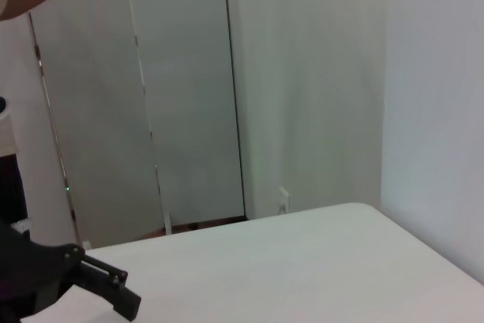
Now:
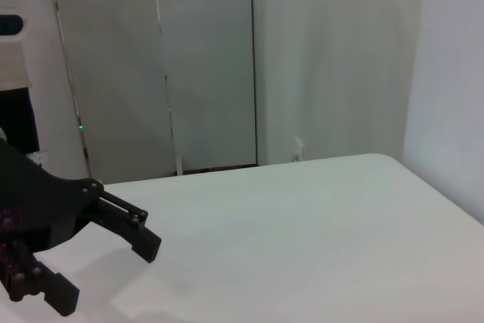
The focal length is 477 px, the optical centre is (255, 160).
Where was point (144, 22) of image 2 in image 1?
[129, 84]
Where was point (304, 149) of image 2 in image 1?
[290, 199]
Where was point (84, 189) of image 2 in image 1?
[66, 255]
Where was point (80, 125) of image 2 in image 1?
[66, 187]
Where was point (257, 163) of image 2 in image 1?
[244, 215]
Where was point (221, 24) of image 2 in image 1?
[203, 82]
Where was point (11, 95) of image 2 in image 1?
out of view
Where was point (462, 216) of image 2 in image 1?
[437, 258]
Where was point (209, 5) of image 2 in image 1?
[191, 65]
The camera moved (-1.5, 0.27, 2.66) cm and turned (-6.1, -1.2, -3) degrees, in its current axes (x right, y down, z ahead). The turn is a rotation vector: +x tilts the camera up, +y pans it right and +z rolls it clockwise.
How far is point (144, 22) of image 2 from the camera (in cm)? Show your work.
In image 1: (129, 84)
Lens distortion: small
Without the rotation = (129, 84) rotated by (6.1, 1.2, 3) degrees = (142, 25)
Shift in y = 25 - 22 = 3 px, too small to triangulate
Depth by eye ~ 177.8 cm
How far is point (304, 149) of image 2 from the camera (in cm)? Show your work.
In image 1: (290, 199)
Lens distortion: small
Without the rotation = (290, 199) rotated by (6.1, 1.2, 3) degrees = (299, 150)
Shift in x = 299 - 304 = -5 px, too small to triangulate
Depth by eye ~ 140.7 cm
